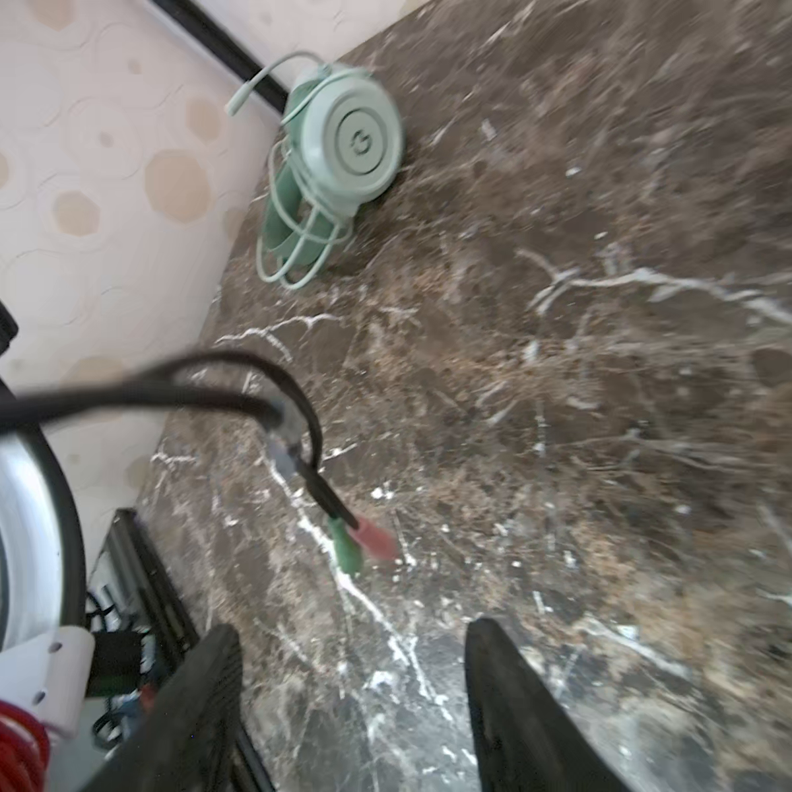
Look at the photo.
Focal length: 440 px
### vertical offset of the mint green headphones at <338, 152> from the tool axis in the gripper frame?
up 8.7 cm

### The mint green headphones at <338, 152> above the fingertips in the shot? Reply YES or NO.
YES

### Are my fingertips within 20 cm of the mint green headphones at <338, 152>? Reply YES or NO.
NO

